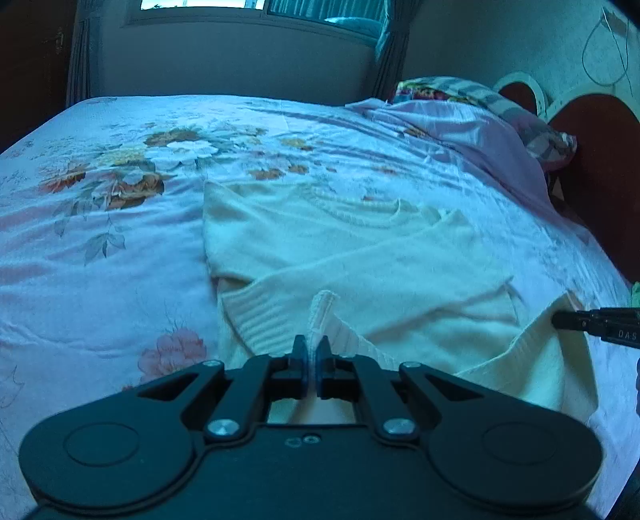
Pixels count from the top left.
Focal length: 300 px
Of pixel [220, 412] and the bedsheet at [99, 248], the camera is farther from the bedsheet at [99, 248].
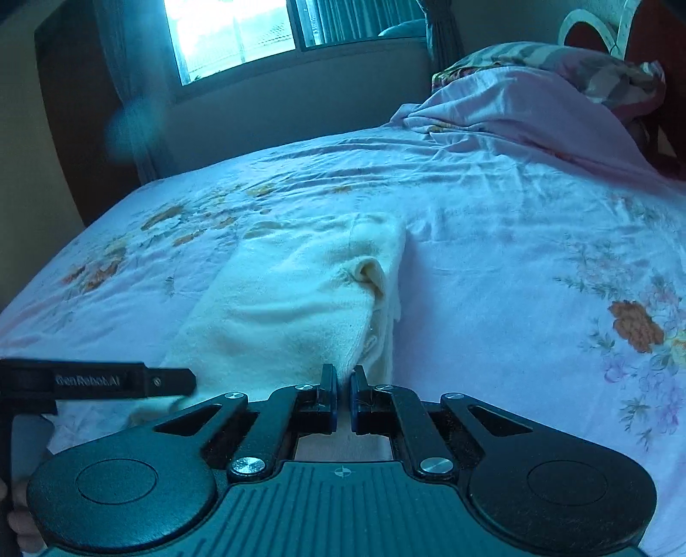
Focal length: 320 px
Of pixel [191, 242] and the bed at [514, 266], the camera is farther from pixel [191, 242].
